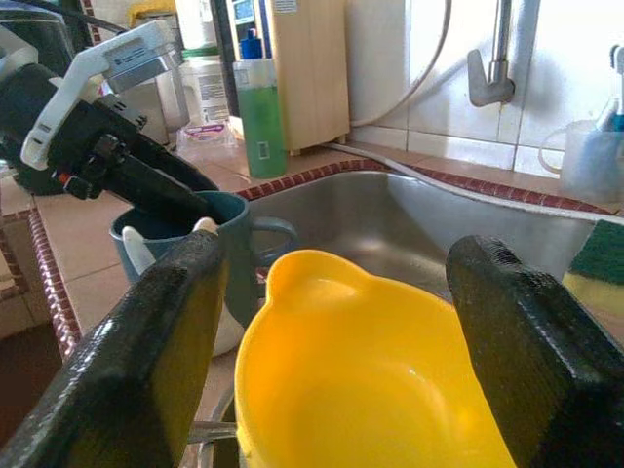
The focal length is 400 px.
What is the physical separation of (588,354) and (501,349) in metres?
0.018

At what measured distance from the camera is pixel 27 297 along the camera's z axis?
590 mm

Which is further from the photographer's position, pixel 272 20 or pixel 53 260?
pixel 272 20

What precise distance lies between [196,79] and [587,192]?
744 mm

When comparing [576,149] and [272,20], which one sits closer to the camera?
[576,149]

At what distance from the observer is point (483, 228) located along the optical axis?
0.512 meters

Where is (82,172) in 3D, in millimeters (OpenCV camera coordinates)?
(-136, -34, 230)

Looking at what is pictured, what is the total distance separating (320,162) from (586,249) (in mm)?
433

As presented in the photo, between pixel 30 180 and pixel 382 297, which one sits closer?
pixel 382 297

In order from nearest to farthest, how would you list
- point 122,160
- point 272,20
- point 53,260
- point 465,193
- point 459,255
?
1. point 459,255
2. point 122,160
3. point 53,260
4. point 465,193
5. point 272,20

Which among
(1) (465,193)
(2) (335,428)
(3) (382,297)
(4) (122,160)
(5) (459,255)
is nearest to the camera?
(5) (459,255)

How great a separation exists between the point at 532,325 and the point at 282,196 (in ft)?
1.753

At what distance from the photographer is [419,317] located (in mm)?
183

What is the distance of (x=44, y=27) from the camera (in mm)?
567

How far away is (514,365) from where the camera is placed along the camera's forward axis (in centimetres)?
6.9

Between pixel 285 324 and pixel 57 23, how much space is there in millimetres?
661

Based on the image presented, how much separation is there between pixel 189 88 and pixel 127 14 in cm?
31.8

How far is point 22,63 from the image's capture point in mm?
220

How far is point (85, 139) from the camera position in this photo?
0.749 ft

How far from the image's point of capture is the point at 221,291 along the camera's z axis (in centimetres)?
9.3

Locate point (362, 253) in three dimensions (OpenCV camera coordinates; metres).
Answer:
(0.082, 0.040, 0.663)

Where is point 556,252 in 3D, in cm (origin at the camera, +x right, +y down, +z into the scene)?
(27.2, 2.6, 43.8)

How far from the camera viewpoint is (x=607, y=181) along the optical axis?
0.417 meters
